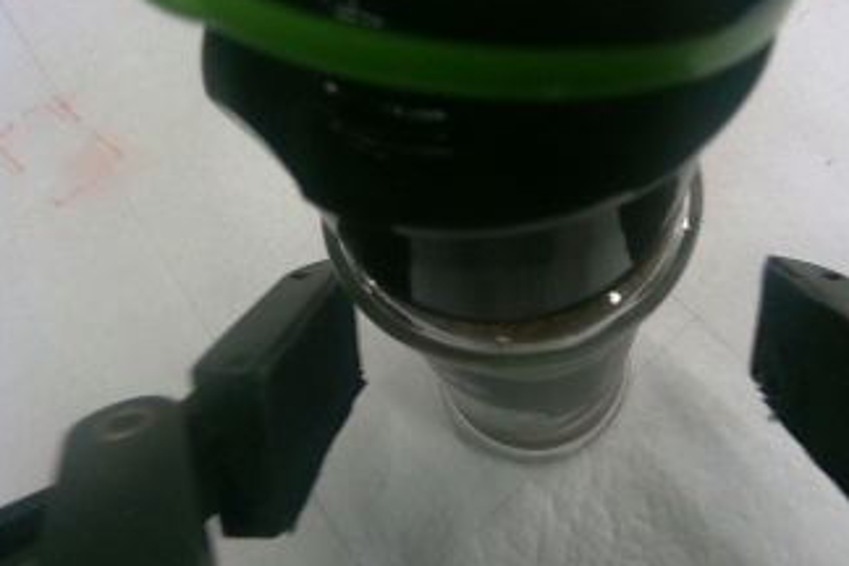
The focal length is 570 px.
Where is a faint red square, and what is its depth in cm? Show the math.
Location: (53, 148)
Opposite edges: (31, 179), (81, 119)
Span in the image = sqrt((81 - 31)^2 + (179 - 119)^2) = 78 px
Actual span ≈ 2.4 cm
Depth = focal length * actual span / span in the image = 570 * 2.4 / 78 = 17.5 cm
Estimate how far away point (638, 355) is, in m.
0.134
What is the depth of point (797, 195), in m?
0.151
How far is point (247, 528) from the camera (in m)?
0.067
